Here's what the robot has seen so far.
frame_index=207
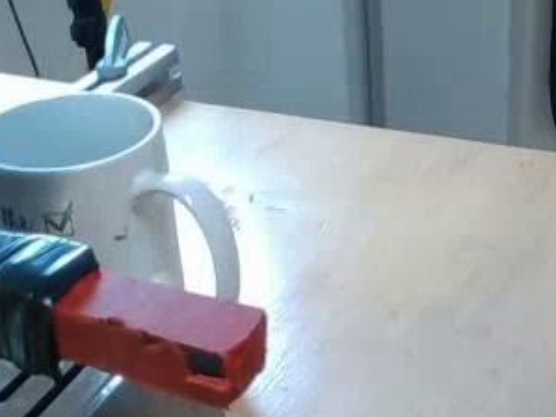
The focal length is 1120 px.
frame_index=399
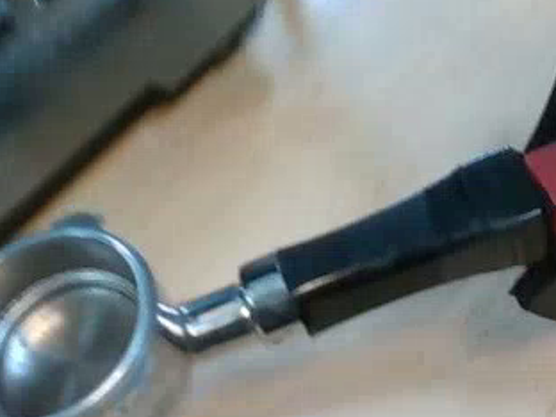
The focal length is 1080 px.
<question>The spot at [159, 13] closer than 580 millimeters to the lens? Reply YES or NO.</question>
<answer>YES</answer>
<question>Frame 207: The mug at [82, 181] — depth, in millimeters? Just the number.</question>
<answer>460</answer>
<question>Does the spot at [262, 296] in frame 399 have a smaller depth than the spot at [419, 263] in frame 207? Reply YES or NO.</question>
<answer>YES</answer>
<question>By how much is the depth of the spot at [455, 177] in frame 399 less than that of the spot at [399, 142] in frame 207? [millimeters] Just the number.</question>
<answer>387</answer>
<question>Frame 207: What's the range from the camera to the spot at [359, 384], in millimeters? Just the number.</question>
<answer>473</answer>
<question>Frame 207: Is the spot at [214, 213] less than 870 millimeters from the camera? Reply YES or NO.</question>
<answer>YES</answer>
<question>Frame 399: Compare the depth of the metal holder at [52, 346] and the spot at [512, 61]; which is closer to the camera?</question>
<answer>metal holder at [52, 346]</answer>
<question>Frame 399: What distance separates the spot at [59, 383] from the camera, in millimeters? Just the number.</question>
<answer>321</answer>
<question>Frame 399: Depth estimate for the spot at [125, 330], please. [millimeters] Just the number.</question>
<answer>325</answer>
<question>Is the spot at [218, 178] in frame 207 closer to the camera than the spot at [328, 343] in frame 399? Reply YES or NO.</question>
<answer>NO</answer>
